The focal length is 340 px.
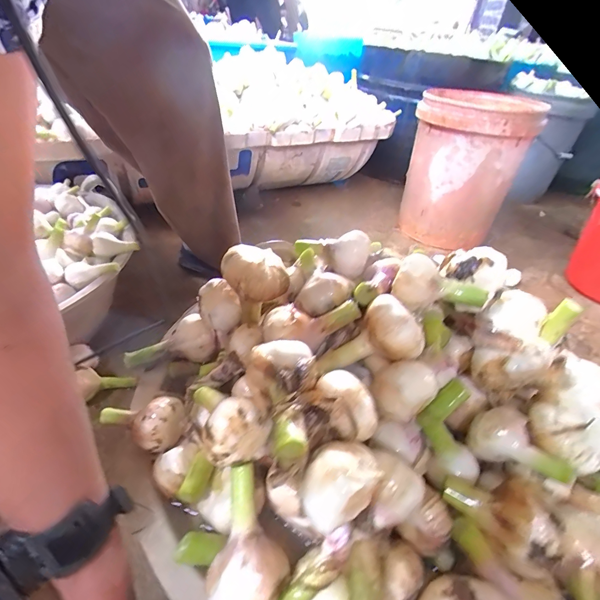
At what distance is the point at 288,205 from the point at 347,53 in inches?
38.82

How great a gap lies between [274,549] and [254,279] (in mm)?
214

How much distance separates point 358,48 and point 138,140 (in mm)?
1460

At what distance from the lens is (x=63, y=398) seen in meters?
0.238

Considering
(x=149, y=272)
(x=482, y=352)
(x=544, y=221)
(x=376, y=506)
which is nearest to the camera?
(x=376, y=506)

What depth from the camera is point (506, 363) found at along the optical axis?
0.886 ft

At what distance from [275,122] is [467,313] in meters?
0.838

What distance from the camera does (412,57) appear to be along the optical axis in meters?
1.197

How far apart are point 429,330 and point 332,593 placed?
20.4cm

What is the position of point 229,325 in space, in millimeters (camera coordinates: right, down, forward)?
(-78, 28, 378)

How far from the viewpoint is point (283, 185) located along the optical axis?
1205mm

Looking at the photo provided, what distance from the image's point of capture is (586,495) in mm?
286

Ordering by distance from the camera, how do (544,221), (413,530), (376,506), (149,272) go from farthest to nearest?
(544,221) > (149,272) > (413,530) > (376,506)

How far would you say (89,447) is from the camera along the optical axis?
0.830ft

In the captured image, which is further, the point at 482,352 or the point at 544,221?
the point at 544,221

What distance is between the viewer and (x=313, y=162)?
1088mm

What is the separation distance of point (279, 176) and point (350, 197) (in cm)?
47.1

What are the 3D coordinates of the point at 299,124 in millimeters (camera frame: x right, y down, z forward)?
(-2, -509, 986)

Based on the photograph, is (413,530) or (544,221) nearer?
(413,530)

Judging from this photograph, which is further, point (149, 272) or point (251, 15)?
point (251, 15)

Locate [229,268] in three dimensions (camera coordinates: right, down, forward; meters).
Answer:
(-0.067, -0.030, 0.323)

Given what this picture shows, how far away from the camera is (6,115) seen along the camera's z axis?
0.172 meters

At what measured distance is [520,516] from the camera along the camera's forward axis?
0.225 m
